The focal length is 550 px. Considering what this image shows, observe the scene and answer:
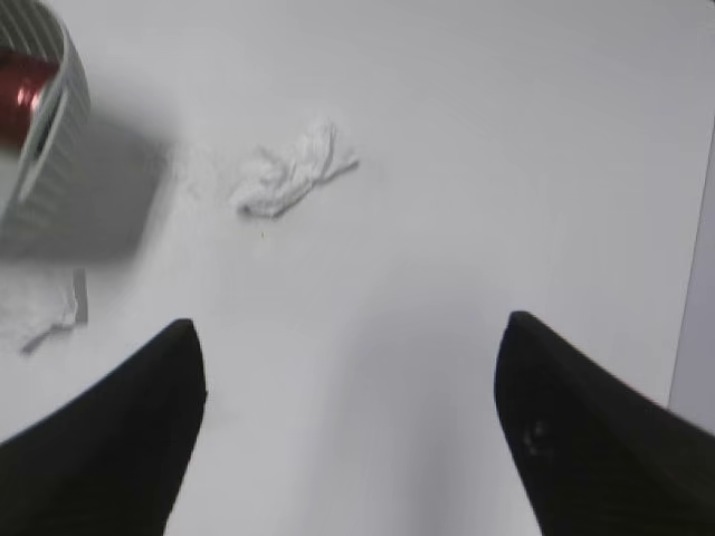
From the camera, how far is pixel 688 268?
0.443 metres

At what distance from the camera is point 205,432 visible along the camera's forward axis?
0.387 meters

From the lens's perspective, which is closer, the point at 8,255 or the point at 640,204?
the point at 8,255

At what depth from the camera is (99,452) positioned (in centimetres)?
7.4

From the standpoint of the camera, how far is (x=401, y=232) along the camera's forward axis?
41.2 cm

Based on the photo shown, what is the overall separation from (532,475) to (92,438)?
0.077m

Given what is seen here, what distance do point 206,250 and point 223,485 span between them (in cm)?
16.5

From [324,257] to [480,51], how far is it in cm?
20.1

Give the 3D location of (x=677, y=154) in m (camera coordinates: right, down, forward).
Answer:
(0.256, -0.075, 0.447)

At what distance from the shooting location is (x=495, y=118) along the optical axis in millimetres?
427

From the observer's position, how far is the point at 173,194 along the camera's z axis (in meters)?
0.390

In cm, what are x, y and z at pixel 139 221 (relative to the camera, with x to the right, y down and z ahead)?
(-15.5, -1.8, 38.6)

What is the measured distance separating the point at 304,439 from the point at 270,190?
180 millimetres

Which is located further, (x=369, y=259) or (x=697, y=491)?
(x=369, y=259)

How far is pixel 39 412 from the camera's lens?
14.69 inches

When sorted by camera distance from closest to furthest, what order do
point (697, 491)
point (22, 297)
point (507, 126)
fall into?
point (697, 491) < point (22, 297) < point (507, 126)

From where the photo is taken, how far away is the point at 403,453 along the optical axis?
406mm

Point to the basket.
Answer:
(50, 145)
